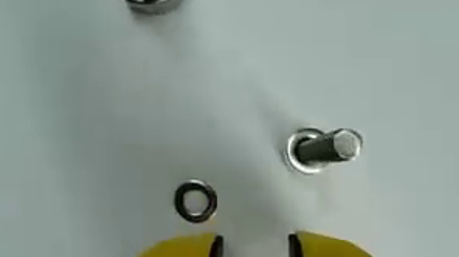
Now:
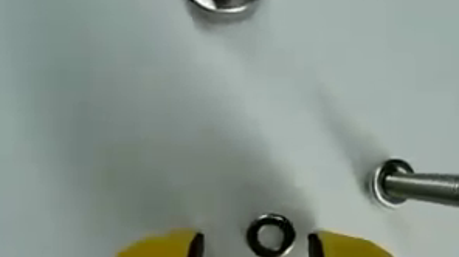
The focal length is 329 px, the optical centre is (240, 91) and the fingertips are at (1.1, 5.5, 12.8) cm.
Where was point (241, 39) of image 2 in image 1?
[169, 29]
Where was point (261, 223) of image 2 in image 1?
[185, 189]
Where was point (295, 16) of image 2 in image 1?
[219, 5]
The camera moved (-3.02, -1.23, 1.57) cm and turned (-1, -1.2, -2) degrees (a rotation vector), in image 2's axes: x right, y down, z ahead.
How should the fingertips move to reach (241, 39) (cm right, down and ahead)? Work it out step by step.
In image 1: (169, 29)
Lens distortion: small
With the camera's turn undone = (169, 29) rotated by (1, 1.2, 2) degrees = (178, 21)
Disparity in x = 178 - 241 = -63 px
Pixels from centre = 178 - 240 = -62 px
Depth = (focal length * move right - pixels from centre * move ahead) / disparity = (329 * (-3.02) - (-62) * 1.57) / (-63) = (-993.58 - (-97.34)) / (-63) = -896.24 / (-63) = 14.2 cm
Right of the camera = (x - centre x) * depth / focal length = (241 - 240) * 14.2 / 329 = 0.0 cm
Down from the camera = (y - centre y) * depth / focal length = (39 - 91) * 14.2 / 329 = -2.2 cm
Offset = (right, down, depth) - fingertips = (0.0, -2.2, 14.2) - (1.1, 5.5, 12.8) = (-1.1, -7.7, 1.4) cm
Would closing now pinch that exact spot? no
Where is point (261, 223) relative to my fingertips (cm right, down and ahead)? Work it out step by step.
In image 1: (185, 189)
Lens distortion: small
With the camera's turn undone = (185, 189) rotated by (1, 1.2, 2) degrees = (189, 181)
Disparity in x = 189 - 261 = -72 px
Pixels from centre = 189 - 240 = -51 px
Depth = (focal length * move right - pixels from centre * move ahead) / disparity = (329 * (-3.02) - (-51) * 1.57) / (-72) = (-993.58 - (-80.07)) / (-72) = -913.51 / (-72) = 12.7 cm
Right of the camera ≈ 0.8 cm
Down from the camera ≈ 5.4 cm
Offset = (right, down, depth) - fingertips = (0.8, 5.4, 12.7) - (1.1, 5.5, 12.8) = (-0.3, -0.1, -0.1) cm
Would closing now pinch that exact spot? yes
